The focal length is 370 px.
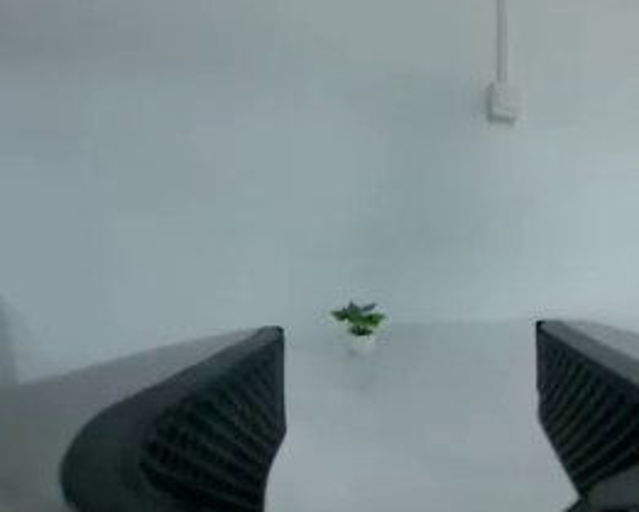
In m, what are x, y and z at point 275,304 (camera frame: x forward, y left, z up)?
(0.858, 0.098, -0.109)

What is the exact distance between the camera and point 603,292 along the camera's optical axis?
36.27 inches

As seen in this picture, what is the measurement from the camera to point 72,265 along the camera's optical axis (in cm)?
81.9

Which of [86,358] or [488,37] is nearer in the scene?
[488,37]

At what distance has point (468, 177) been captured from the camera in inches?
32.62

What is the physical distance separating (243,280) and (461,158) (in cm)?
57.9

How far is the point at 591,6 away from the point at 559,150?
512 mm

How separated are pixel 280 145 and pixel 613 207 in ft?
3.153

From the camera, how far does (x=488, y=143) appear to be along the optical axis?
2.673ft

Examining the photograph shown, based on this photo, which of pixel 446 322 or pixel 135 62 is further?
pixel 446 322

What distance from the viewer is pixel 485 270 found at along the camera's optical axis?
876mm

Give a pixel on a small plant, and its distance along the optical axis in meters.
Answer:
(356, 322), 0.737 meters

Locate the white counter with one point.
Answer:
[414,510]

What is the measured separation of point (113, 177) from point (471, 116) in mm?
848

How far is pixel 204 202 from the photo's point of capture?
0.808 m

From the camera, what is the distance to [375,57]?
760mm

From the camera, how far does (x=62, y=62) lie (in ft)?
2.390

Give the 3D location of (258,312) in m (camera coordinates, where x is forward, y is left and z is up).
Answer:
(0.859, 0.135, -0.126)
